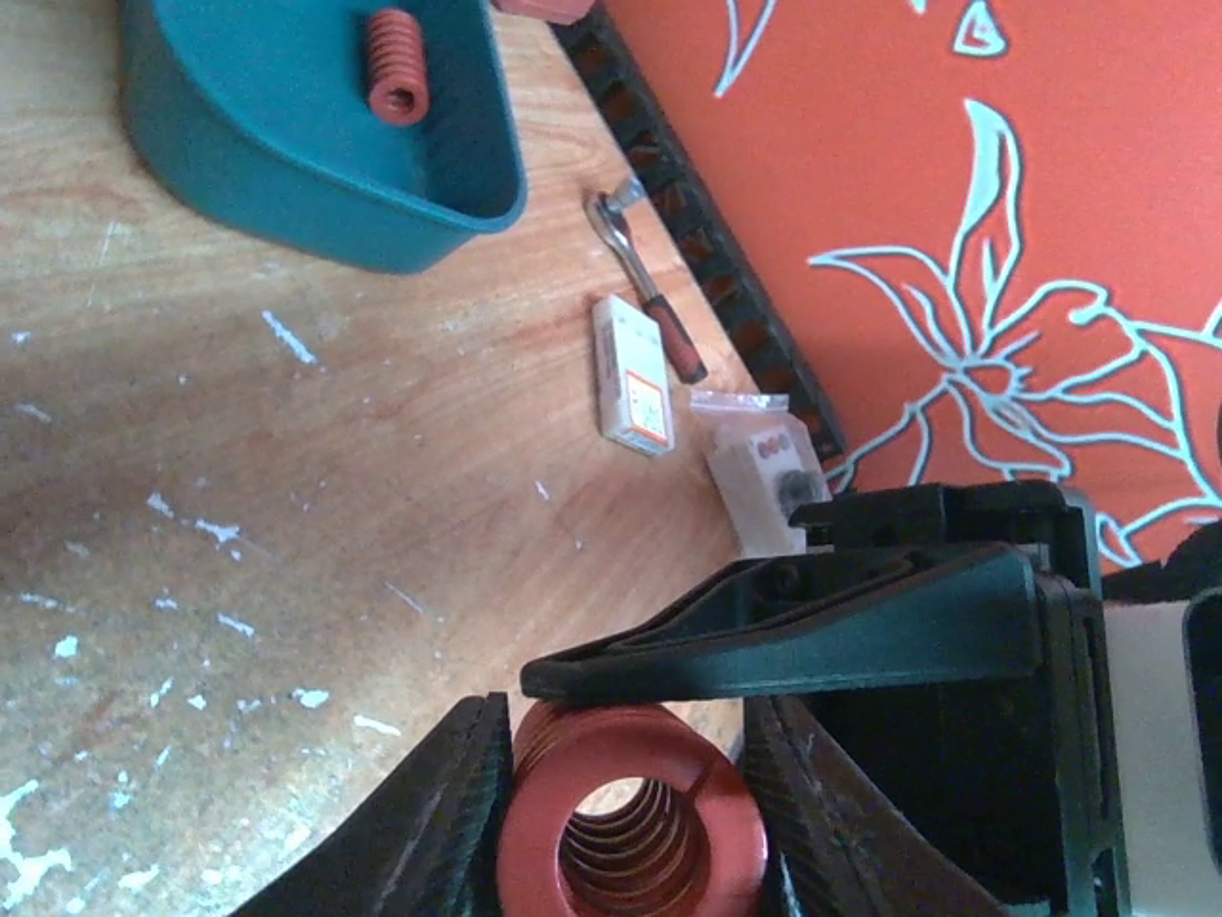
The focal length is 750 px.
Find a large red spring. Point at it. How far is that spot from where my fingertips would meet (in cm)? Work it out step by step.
Where the fingertips would meet: pixel (629, 729), depth ≈ 9.5 cm
Large red spring: pixel (396, 39), depth ≈ 38.3 cm
Ahead = object depth - fingertip depth = 38.3 - 9.5 = 28.8 cm
Right of the fingertips ≈ -11.9 cm
Down from the fingertips ≈ -25.6 cm
Straight-line distance = √(ahead² + right² + down²) = √(28.8² + (-11.9)² + (-25.6)²) = 40.3 cm
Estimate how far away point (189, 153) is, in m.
0.264
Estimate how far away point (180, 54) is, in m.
0.236
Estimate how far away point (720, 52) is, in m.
0.625
